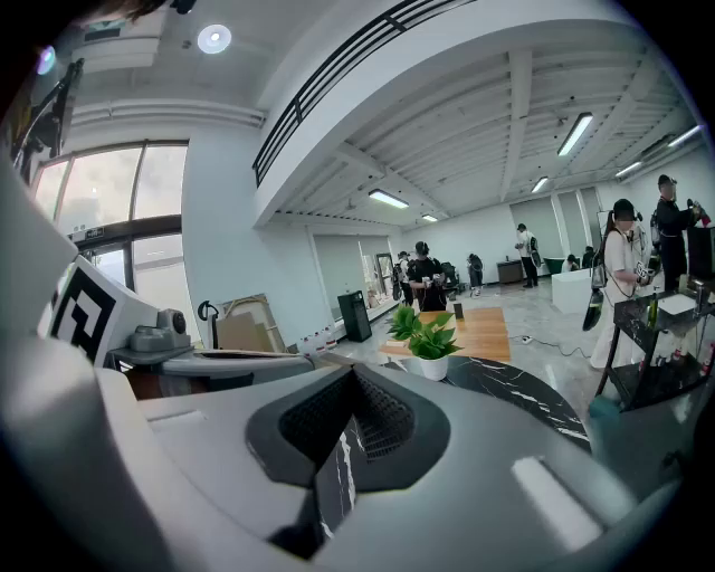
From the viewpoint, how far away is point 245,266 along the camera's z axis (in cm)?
244.9

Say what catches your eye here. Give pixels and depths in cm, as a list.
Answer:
- plant [427,342]: 51.3 cm

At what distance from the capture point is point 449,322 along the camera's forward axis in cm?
156.0

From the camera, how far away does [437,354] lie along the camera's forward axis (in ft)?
1.610

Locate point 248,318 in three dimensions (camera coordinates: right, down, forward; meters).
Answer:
(-1.667, 0.534, 2.304)

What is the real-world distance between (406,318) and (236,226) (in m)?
3.012

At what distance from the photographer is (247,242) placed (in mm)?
2501

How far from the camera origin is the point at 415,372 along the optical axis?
1.931 feet

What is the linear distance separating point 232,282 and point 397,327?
2.683 meters

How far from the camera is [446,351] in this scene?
0.492 m

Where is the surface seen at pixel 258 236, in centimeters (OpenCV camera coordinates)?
(-172.7, -84.0, 265.5)

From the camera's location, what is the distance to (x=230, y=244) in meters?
2.290

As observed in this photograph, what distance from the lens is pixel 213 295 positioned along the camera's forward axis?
205.9 centimetres
